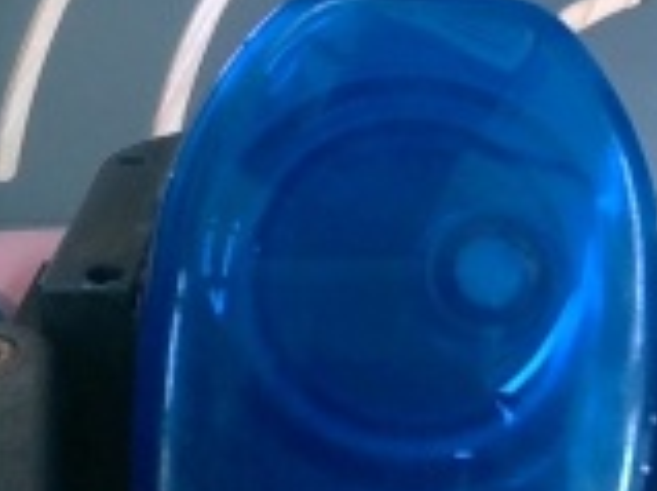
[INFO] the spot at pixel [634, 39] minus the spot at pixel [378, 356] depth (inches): 6.5
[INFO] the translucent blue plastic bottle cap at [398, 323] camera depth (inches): 2.9
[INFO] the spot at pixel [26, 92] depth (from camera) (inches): 9.1
